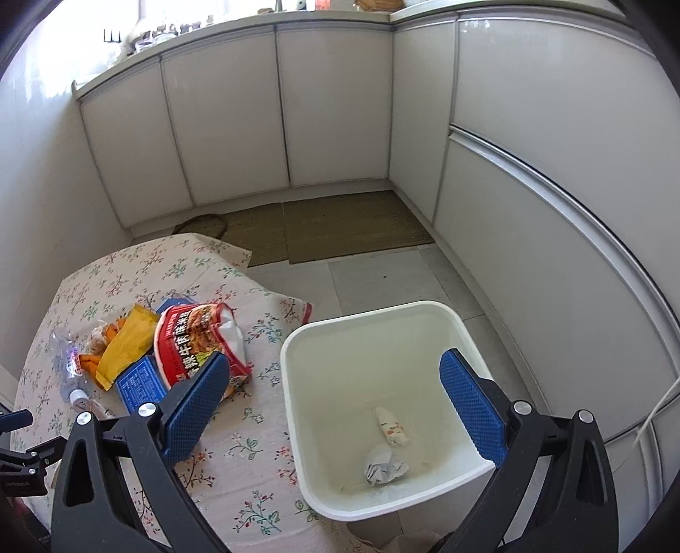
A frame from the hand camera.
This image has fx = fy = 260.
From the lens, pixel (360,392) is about 42.6 cm away.
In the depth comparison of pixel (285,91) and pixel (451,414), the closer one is pixel (451,414).
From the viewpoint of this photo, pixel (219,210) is 98.0 cm away.
